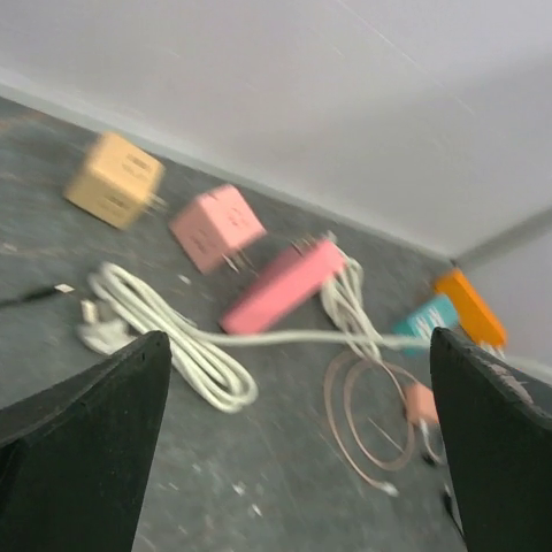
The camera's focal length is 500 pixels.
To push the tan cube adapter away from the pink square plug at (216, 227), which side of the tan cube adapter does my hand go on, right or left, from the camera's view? Right.
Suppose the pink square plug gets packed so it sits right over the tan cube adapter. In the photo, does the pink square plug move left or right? Left.
